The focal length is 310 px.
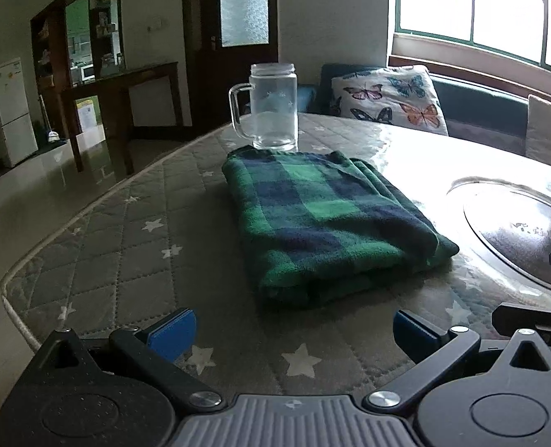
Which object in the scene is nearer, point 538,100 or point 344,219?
point 344,219

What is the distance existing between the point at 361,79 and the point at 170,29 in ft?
5.712

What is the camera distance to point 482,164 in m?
0.467

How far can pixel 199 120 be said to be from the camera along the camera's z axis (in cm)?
261.5

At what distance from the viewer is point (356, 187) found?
1.033 ft

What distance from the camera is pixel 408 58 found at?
194.9cm

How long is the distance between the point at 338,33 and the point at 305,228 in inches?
79.79

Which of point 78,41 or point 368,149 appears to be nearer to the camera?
point 368,149

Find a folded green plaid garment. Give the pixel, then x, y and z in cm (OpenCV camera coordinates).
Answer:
[331, 226], at (4.6, 0.2, 25.2)

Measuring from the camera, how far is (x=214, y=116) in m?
2.701

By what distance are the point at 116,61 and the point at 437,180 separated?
303.2cm

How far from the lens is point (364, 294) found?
0.761 feet

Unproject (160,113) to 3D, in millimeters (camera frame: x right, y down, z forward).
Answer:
(-1104, -1048, 2669)

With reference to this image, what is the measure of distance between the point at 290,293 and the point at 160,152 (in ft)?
8.634

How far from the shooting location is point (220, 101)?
2578 millimetres

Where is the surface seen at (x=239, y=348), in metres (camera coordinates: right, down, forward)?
(-0.025, 0.085, 0.196)

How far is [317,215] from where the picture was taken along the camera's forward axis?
26.5 cm

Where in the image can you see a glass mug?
[272, 108]
